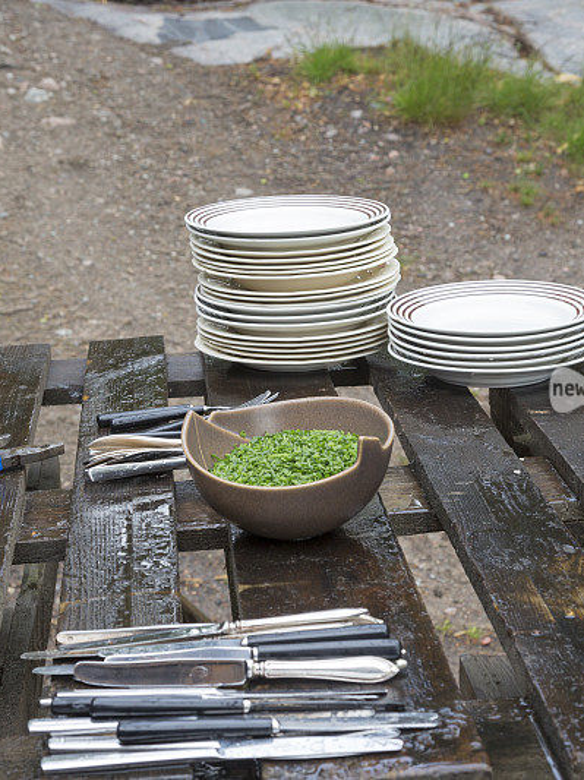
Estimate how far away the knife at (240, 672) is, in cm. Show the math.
Opposite edges: (72, 675), (402, 670)
Physical span across the line of sight ~ 34.1 cm
Span in pixels = sqrt((402 - 72)**2 + (675 - 670)**2) = 330 px
Focal length ~ 1020 px
Depth = focal length * physical span / span in pixels = 1020 * 34.1 / 330 = 105.4 cm
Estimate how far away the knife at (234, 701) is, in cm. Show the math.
Opposite edges: (40, 703), (378, 703)
Physical span across the line of sight ~ 33.3 cm
Span in pixels = 378 - 40 = 338 px
Depth = focal length * physical span / span in pixels = 1020 * 33.3 / 338 = 100.5 cm
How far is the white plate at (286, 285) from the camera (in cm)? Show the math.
Opposite edges: (205, 292), (400, 277)
Physical span across the line of sight ~ 36.0 cm
Span in pixels = sqrt((400 - 205)**2 + (292 - 277)**2) = 196 px
Depth = focal length * physical span / span in pixels = 1020 * 36.0 / 196 = 187.3 cm
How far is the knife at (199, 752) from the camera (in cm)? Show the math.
Opposite edges: (40, 765), (404, 740)
Physical span across the line of sight ~ 34.5 cm
Span in pixels = sqrt((404 - 40)**2 + (765 - 740)**2) = 365 px
Depth = focal length * physical span / span in pixels = 1020 * 34.5 / 365 = 96.4 cm
